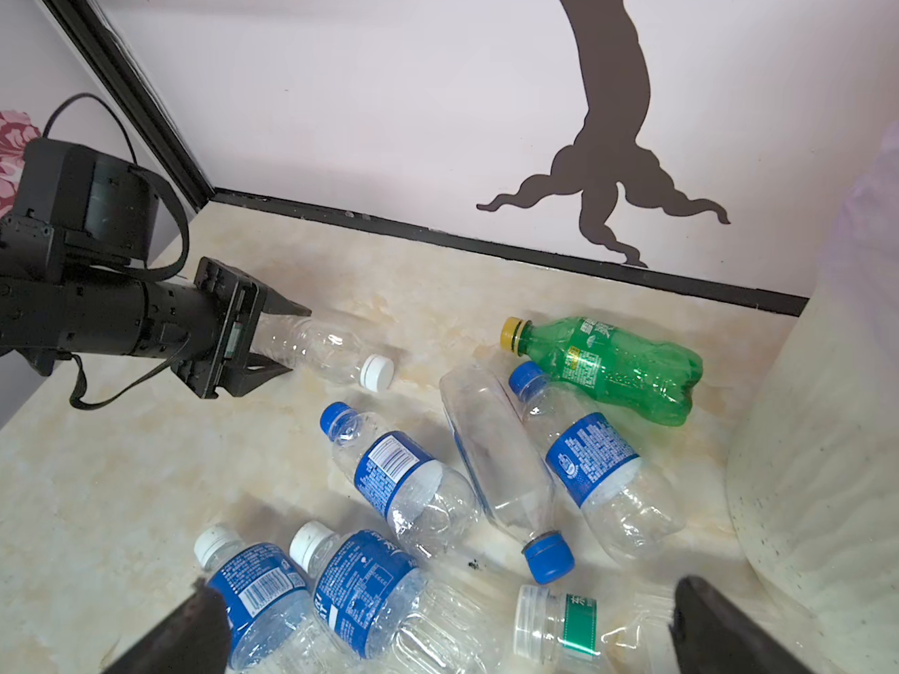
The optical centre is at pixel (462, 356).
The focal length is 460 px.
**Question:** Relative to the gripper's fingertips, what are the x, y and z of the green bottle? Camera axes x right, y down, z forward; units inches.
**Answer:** (5.7, -1.2, 10.2)

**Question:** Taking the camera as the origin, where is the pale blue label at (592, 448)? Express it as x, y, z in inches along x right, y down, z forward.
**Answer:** (4.0, 2.7, 12.6)

